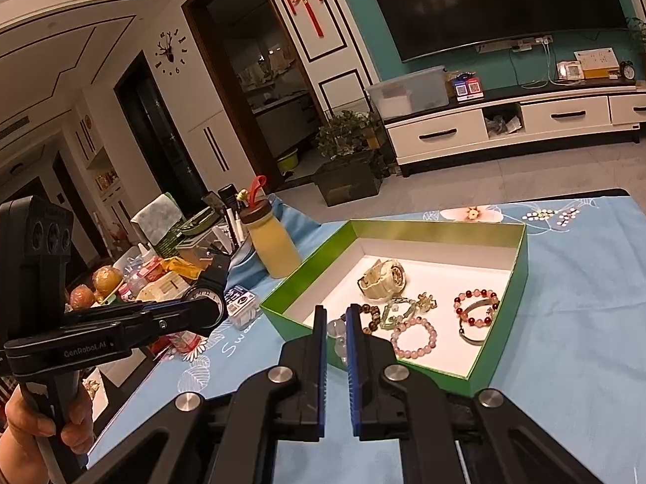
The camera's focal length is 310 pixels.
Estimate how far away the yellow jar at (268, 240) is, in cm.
58.5
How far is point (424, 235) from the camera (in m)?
0.408
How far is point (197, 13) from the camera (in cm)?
211.5
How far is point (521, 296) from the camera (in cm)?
29.8
